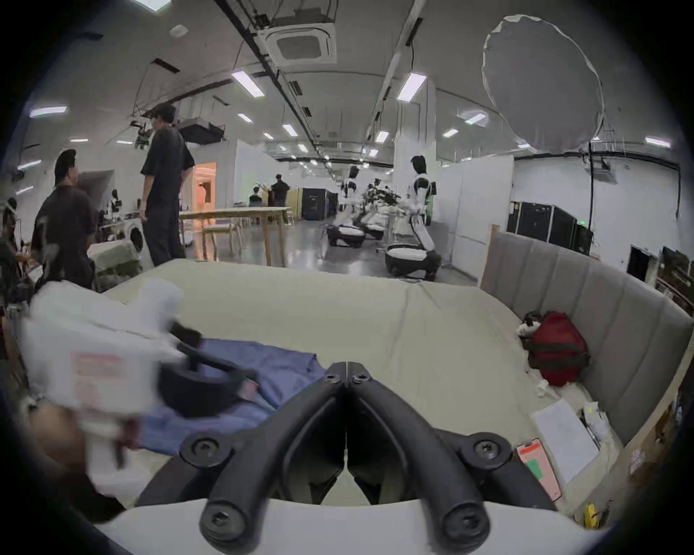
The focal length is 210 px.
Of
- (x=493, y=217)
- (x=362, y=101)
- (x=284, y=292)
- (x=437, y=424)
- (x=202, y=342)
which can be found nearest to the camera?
(x=437, y=424)

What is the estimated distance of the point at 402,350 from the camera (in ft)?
1.701

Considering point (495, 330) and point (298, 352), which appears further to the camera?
point (495, 330)

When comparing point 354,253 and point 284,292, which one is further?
point 354,253

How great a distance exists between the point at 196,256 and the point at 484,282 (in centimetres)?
371.4

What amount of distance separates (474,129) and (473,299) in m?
8.556

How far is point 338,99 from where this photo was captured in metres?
5.496

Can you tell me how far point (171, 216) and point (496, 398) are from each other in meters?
2.069

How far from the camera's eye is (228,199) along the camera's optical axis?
5.800m

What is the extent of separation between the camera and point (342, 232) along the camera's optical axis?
11.954ft

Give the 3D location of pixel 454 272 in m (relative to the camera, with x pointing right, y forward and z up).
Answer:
(1.628, 2.850, 0.080)

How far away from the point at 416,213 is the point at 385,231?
2333 millimetres

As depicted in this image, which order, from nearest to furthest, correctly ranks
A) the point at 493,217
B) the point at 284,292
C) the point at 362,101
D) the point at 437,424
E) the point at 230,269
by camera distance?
the point at 437,424, the point at 284,292, the point at 230,269, the point at 493,217, the point at 362,101

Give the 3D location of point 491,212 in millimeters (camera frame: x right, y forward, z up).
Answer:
(1870, 2146, 850)

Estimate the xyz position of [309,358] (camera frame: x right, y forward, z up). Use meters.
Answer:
(-0.085, 0.435, -0.181)

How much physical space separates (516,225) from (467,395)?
440.6cm

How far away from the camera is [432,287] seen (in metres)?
0.987

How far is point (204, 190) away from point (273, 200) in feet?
9.827

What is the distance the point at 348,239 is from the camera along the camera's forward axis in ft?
12.124

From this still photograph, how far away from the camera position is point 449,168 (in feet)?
9.611

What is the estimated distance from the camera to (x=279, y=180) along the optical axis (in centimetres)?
536.5

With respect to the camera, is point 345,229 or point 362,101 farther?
point 362,101

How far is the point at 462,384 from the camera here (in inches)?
15.43
